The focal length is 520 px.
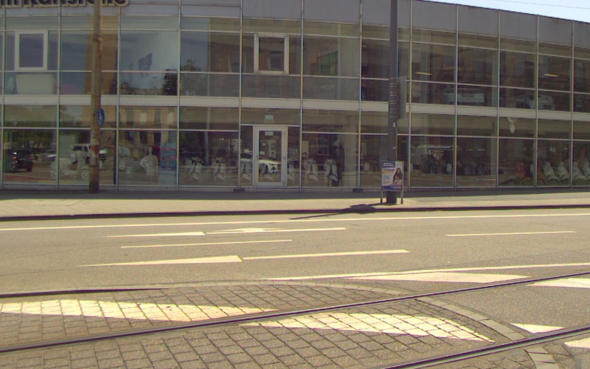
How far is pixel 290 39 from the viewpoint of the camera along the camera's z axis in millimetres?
22831

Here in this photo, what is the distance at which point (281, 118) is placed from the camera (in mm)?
20265

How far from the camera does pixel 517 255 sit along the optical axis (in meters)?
7.69

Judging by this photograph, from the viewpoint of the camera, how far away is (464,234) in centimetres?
977

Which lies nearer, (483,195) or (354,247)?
(354,247)

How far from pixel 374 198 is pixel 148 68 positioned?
10249mm

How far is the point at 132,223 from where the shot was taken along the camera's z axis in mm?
11330

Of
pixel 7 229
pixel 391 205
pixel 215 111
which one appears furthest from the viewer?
pixel 215 111

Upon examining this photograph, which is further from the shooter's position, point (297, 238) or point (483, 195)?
point (483, 195)

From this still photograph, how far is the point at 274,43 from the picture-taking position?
2280cm

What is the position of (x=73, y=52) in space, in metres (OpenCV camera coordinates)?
(-10.68, -6.11, 24.82)

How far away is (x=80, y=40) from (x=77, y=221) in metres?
12.7

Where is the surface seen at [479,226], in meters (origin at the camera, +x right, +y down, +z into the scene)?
(3.85, 0.84, 11.05)

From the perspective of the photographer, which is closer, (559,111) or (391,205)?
(391,205)

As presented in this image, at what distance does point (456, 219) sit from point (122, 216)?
8.05 metres

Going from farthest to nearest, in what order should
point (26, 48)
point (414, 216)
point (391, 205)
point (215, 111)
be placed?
point (26, 48) → point (215, 111) → point (391, 205) → point (414, 216)

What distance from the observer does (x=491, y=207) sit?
1543 cm

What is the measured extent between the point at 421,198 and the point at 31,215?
11.2m

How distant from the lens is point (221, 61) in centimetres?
2410

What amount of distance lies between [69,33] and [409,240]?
1806cm

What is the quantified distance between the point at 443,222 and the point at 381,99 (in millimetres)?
8837

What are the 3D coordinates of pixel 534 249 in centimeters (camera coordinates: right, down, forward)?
(377, 97, 834)

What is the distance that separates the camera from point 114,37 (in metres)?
22.4
